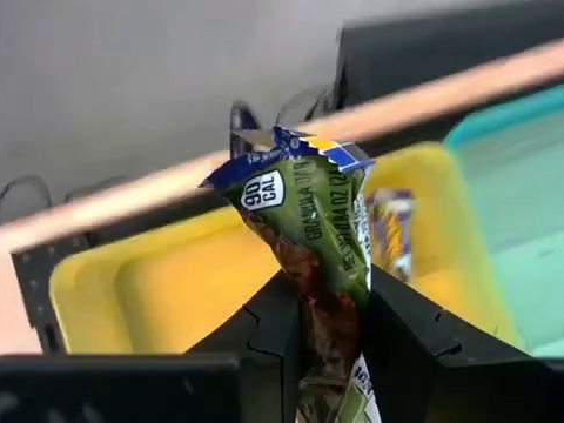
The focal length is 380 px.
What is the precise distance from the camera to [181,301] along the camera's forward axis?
0.311 metres

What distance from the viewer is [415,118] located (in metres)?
0.306

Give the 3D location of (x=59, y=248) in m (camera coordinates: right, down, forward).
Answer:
(-0.185, 0.031, 0.324)

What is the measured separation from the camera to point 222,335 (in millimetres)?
64

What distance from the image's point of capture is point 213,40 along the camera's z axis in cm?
115.2

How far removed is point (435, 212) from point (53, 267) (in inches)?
12.43

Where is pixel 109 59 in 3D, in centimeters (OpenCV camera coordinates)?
(-51.8, -45.9, 117.0)

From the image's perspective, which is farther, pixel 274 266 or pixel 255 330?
pixel 274 266

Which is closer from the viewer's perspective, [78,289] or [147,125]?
[78,289]

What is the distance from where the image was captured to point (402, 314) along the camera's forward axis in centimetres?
7.1

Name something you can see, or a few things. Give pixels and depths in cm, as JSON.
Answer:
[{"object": "yellow bin", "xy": [146, 288], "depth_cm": 31.4}]

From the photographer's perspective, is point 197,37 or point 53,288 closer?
point 53,288

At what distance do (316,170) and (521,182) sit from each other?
274 millimetres

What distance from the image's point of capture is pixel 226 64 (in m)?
1.142

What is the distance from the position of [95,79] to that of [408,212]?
1177mm

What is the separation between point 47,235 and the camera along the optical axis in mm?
327

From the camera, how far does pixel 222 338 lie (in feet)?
0.206

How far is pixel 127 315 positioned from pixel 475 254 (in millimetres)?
272
